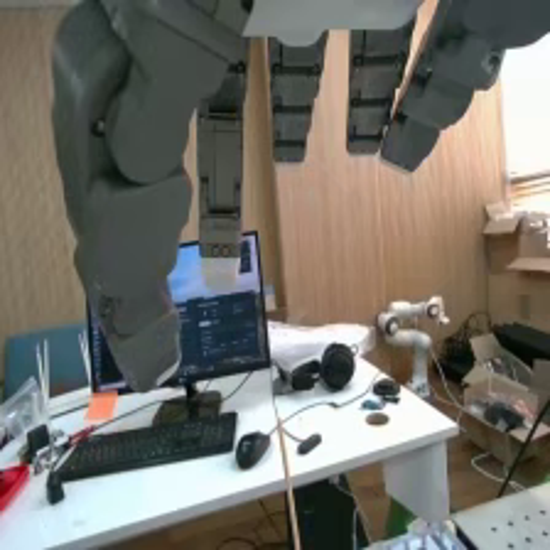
<question>Check: pixel 57,234 nearer than 6 m to camera? Answer yes or no.</question>
<answer>Yes.</answer>
<question>Check: the white desk at 185,502 nearer than 0.4 m to camera? Answer yes or no.</question>
<answer>No.</answer>
<question>Check: pixel 423,317 nearer than 6 m to camera? Answer yes or no.</question>
<answer>Yes.</answer>
